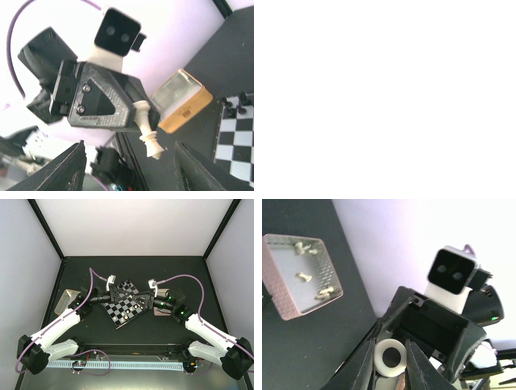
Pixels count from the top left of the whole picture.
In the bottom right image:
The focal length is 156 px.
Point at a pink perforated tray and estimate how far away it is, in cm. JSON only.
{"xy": [285, 306], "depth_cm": 31.4}
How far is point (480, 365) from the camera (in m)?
0.40
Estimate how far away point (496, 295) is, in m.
0.23
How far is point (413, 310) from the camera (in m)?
0.19
